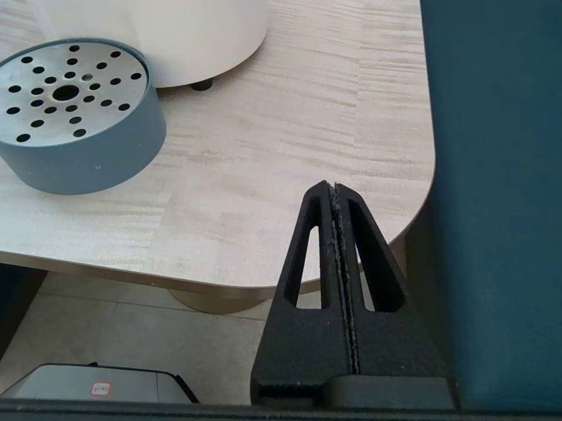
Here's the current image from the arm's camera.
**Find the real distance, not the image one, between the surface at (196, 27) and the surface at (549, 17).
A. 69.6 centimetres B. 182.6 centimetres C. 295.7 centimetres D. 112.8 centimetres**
D

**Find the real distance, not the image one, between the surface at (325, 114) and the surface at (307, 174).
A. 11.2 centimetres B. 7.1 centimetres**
B

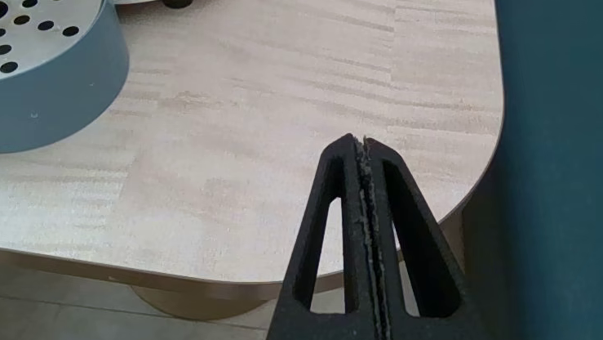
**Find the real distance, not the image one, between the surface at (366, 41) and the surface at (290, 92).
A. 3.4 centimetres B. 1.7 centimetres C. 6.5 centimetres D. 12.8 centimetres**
C

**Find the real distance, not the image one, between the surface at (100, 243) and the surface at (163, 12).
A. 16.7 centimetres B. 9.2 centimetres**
A

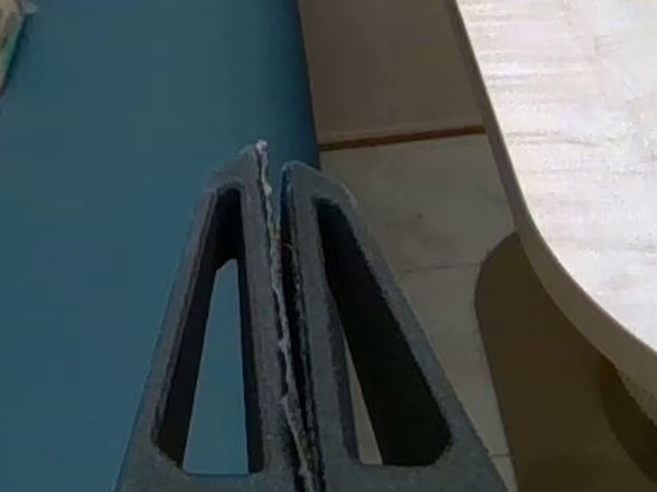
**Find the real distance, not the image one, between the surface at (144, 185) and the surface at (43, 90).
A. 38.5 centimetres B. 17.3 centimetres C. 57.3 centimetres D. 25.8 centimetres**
D

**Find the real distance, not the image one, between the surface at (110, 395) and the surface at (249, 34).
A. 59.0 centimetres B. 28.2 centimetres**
A

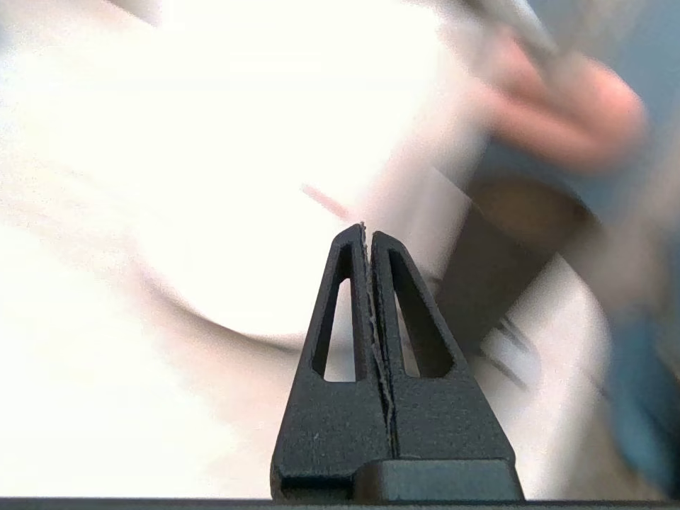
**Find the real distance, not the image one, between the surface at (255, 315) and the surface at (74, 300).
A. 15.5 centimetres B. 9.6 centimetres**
A

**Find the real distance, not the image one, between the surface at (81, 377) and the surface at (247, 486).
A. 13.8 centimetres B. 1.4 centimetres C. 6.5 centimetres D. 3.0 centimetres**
A

